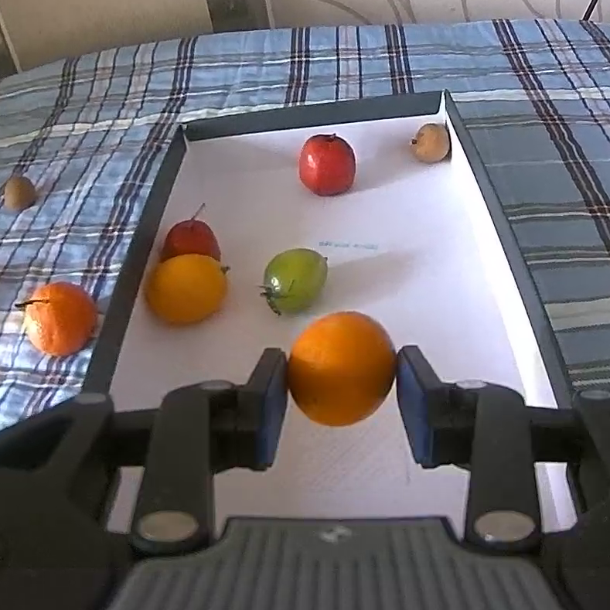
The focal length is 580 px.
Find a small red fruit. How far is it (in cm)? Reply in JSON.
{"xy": [192, 241], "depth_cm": 28.2}
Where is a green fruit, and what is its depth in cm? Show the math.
Position in the image: (294, 280)
Edges: (295, 248), (295, 314)
Span in pixels = 314 − 248 = 66 px
Physical span ≈ 3.0 cm
Depth = focal length × physical span / span in pixels = 580 × 3.0 / 66 = 26.4 cm
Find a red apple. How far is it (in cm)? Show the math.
Position in the image: (327, 164)
Edges: (327, 134), (327, 196)
Span in pixels = 196 − 134 = 62 px
Physical span ≈ 3.6 cm
Depth = focal length × physical span / span in pixels = 580 × 3.6 / 62 = 33.7 cm
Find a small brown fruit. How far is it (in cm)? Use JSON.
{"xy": [431, 142], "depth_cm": 34.4}
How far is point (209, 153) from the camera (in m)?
0.36
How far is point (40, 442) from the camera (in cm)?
7.1
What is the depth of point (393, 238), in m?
0.30
